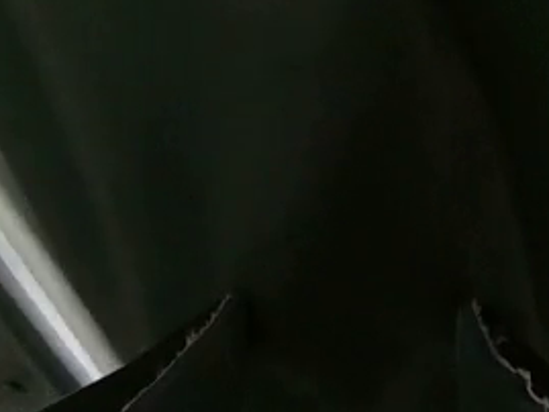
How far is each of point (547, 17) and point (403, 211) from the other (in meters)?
0.047

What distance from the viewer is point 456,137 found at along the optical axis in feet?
0.476

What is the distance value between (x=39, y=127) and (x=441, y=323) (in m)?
0.098

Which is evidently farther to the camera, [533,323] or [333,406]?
[333,406]

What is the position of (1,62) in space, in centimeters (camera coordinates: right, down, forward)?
(-5.8, -3.1, 18.3)

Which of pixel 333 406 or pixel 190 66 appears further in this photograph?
pixel 333 406

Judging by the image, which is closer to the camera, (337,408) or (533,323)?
(533,323)

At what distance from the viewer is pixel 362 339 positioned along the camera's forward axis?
0.576 feet

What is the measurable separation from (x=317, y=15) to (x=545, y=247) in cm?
6.2

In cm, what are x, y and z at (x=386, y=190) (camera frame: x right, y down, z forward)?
(2.2, -0.3, 15.5)

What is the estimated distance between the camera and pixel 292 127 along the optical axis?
15.5 centimetres

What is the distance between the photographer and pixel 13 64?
0.180 m

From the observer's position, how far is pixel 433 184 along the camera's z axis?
0.495ft

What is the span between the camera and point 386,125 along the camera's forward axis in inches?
5.81

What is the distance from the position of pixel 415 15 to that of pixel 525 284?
0.193 feet

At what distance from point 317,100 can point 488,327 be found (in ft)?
0.174

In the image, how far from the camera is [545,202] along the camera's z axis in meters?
0.145

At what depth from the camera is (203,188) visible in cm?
17.1

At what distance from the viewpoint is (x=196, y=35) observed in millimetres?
153

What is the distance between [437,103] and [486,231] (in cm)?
2.8

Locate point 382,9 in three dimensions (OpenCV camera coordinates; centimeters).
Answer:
(1.9, -3.4, 13.7)
